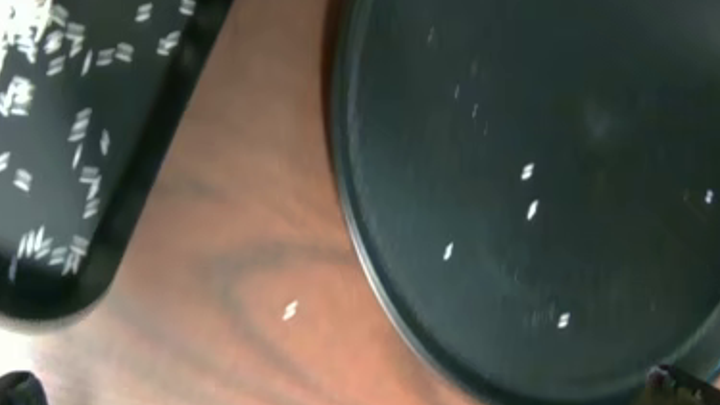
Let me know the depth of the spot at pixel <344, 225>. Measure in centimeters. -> Approx. 31.1 centimeters
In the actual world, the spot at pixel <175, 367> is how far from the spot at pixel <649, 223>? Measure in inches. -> Approx. 11.6 inches
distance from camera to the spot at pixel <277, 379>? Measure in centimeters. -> Approx. 30.0 centimeters
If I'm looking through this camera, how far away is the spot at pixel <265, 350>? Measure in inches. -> Approx. 11.7 inches
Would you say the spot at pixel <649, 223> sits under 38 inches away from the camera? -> Yes
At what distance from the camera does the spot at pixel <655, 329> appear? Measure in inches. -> Approx. 15.8 inches
